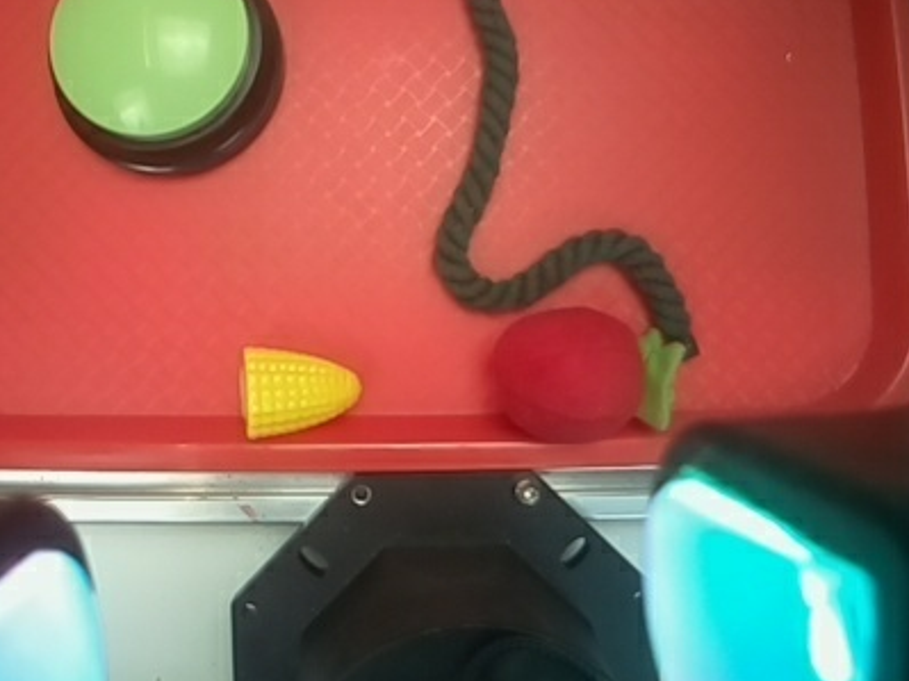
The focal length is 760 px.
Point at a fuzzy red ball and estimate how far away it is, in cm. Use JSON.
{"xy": [568, 374], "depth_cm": 24.7}
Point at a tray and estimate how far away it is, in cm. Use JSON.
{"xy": [787, 169], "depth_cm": 29.1}
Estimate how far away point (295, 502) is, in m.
0.28
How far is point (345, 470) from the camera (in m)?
0.27
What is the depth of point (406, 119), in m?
0.29
